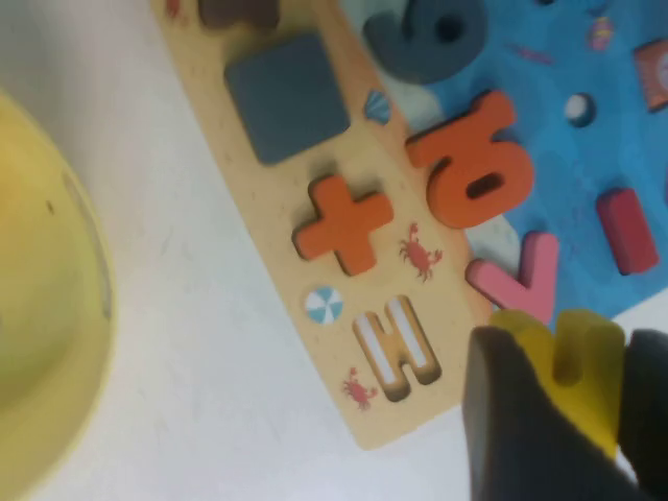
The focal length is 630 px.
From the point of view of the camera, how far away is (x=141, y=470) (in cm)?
21.9

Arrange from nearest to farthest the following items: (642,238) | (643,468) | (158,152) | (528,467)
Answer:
1. (528,467)
2. (643,468)
3. (158,152)
4. (642,238)

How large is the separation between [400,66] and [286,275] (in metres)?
0.078

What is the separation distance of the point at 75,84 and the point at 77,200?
0.039 meters

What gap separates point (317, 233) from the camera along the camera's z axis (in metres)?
0.208

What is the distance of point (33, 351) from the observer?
20.4cm

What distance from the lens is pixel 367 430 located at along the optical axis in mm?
228

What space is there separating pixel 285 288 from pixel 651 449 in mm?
130

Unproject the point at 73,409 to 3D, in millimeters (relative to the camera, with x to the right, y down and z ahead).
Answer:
(-72, 44, 182)

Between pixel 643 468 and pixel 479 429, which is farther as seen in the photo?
pixel 643 468

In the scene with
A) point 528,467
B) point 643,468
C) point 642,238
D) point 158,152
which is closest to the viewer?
point 528,467

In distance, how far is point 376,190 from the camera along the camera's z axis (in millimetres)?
214

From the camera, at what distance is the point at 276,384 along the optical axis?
223mm

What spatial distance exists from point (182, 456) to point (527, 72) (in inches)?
7.02

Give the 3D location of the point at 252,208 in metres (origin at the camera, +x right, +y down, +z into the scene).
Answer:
(-0.024, -0.017, 0.210)

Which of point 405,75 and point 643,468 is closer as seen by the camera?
point 643,468

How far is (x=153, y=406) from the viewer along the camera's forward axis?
21.7 cm

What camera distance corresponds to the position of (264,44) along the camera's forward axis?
20.0 centimetres

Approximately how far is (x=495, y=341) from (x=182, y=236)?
130 mm

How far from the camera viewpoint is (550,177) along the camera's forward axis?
0.737 feet

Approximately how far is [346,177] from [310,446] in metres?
0.097

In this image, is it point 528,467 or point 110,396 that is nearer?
point 528,467

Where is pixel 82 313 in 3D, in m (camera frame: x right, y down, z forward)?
(-0.078, 0.018, 0.204)
